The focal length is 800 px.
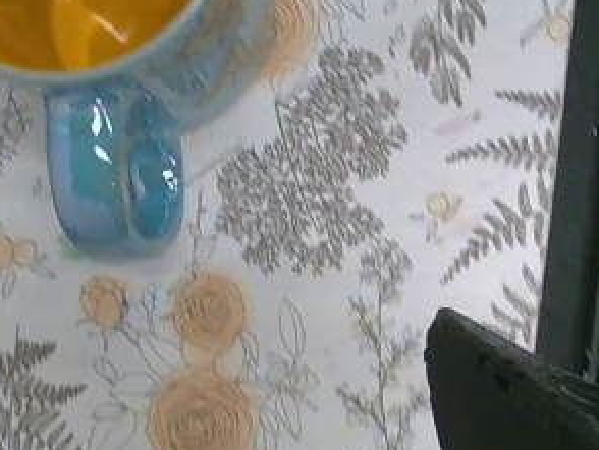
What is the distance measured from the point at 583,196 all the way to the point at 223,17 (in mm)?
154

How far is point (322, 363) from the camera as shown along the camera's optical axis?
0.943ft

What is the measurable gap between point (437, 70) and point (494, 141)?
3.2 cm

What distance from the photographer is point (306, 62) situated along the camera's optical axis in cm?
28.7

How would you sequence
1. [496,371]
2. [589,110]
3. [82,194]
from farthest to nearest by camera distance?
[589,110]
[82,194]
[496,371]

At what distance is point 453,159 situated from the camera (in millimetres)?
286

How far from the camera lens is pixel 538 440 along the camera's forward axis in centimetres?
10.2

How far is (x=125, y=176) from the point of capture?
0.640ft

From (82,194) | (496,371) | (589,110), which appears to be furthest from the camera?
(589,110)

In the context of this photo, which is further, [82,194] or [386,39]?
[386,39]

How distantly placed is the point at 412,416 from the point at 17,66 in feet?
0.596

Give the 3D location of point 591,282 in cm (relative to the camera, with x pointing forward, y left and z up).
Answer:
(28.5, -10.0, -2.0)

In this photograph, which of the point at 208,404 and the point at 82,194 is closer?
the point at 82,194

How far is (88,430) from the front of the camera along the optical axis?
290mm

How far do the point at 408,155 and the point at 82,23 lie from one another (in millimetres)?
126

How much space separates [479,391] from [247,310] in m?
0.172

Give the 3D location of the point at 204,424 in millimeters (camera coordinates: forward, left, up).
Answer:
(289, 35, -73)

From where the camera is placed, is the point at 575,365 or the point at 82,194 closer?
the point at 82,194

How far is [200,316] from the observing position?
28.9cm

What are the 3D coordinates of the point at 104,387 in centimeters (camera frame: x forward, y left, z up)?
(29.0, 7.2, -6.1)

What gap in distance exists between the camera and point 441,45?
0.937ft

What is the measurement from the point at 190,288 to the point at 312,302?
0.146 ft

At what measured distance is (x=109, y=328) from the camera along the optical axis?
0.949 ft
